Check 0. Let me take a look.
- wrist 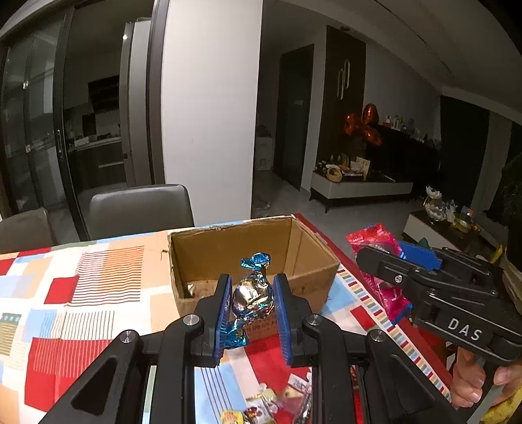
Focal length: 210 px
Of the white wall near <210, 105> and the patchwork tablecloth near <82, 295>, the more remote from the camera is the white wall.
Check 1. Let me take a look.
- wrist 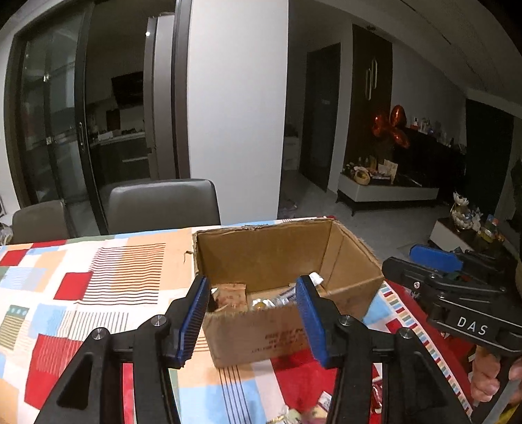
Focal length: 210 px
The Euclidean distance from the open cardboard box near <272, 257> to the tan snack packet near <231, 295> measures 9.4cm.
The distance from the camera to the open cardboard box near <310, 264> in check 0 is 36.9cm.
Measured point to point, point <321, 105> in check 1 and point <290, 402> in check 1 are 322.0cm apart.
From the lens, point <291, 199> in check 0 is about 270.4cm away.
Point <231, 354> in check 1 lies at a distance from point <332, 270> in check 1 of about 22.8cm.
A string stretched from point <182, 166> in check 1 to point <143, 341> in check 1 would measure 129.6cm.
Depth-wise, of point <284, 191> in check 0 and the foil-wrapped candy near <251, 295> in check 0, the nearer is the foil-wrapped candy near <251, 295> in check 0.
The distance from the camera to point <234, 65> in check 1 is 101.8cm.
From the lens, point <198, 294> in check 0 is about 34.8cm away.
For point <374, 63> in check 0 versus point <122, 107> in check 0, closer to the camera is point <122, 107> in check 0.
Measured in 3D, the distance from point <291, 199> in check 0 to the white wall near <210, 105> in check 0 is 176.8cm.
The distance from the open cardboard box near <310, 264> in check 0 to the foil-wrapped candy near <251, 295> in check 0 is 27.8cm.
